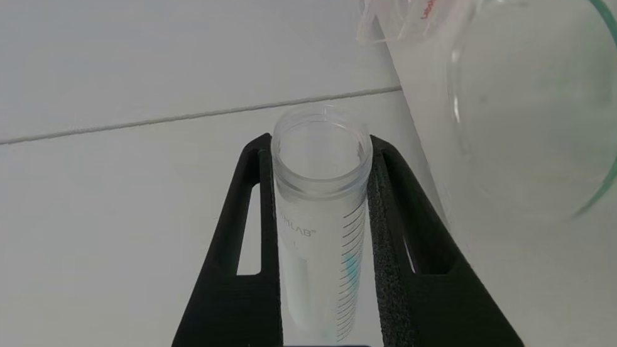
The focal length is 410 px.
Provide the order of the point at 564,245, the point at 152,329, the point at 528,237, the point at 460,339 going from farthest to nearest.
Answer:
the point at 152,329
the point at 528,237
the point at 564,245
the point at 460,339

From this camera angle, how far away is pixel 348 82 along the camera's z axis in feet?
1.55

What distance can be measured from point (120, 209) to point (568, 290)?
37.8 centimetres

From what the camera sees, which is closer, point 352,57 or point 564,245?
point 564,245

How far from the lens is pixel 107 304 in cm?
35.9

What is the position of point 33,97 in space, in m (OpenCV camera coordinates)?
(-0.292, -0.081, 0.409)

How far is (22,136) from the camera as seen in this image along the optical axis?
39.5 centimetres

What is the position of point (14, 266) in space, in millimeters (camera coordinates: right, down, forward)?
(-272, 86, 358)

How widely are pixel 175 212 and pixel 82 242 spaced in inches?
3.55

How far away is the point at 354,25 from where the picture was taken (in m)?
0.50

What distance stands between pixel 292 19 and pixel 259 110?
0.442 ft

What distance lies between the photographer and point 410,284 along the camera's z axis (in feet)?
0.25

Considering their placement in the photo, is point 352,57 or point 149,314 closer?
point 149,314

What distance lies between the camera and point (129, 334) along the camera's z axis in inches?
13.90

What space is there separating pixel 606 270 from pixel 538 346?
109 millimetres

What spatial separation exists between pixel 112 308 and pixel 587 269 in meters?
0.37

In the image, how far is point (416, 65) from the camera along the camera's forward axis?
42.2 cm

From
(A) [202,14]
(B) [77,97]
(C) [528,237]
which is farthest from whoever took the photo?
(A) [202,14]

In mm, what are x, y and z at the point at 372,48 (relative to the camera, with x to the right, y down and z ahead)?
(77, -153, 495)

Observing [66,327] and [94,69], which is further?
[94,69]

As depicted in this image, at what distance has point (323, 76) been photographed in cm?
47.2

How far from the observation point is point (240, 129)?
434 millimetres

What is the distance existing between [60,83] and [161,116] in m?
0.12
